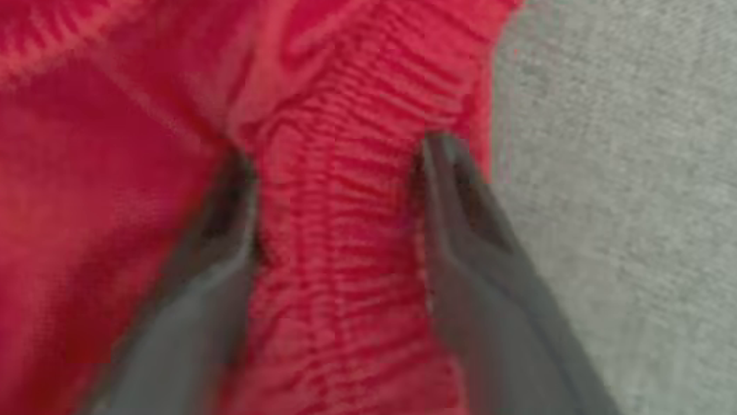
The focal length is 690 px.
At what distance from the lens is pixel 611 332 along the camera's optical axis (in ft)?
0.38

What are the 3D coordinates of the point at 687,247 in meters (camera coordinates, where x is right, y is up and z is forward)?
(0.054, -0.006, 0.117)

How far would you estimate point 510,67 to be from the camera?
0.11 metres

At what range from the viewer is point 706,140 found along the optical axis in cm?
11.8

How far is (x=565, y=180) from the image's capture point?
0.11 m

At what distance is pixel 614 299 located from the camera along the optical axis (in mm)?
115

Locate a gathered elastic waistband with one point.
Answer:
(342,260)

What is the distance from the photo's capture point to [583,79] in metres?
0.11

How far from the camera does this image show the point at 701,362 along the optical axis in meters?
0.12

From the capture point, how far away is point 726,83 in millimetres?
119
